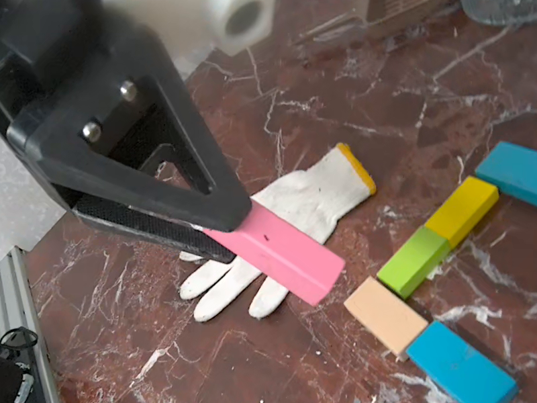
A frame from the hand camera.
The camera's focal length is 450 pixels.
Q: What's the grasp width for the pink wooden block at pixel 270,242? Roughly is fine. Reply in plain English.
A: A gripper closing on the pink wooden block at pixel 270,242 needs an opening of about 2 centimeters.
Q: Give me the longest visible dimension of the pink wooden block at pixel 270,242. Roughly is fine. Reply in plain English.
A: Taking its longest dimension, the pink wooden block at pixel 270,242 measures about 4 centimeters.
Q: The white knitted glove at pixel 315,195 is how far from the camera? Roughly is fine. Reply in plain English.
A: The camera sees the white knitted glove at pixel 315,195 at a depth of 43 centimeters.
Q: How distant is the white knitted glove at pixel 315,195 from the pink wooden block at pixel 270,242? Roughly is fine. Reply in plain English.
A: Going straight from the pink wooden block at pixel 270,242 to the white knitted glove at pixel 315,195 covers 27 centimeters.
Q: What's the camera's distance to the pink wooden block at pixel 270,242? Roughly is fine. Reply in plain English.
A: From the lens, the pink wooden block at pixel 270,242 is about 18 centimeters away.
